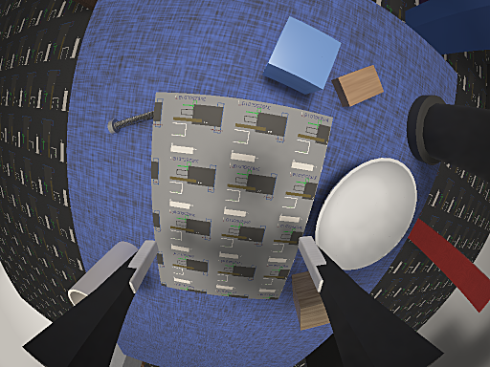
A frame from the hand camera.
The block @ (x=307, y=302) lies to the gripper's right.
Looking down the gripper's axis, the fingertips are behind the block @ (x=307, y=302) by 4.7 centimetres.
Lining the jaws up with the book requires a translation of 0.2 centimetres right and 0.8 centimetres up.
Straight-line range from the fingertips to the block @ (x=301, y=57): 13.8 centimetres.
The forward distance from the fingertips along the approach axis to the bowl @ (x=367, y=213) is 8.9 centimetres.
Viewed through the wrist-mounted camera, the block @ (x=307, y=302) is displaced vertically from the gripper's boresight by 12.1 centimetres down.
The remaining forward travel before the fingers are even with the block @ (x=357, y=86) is 7.2 centimetres.
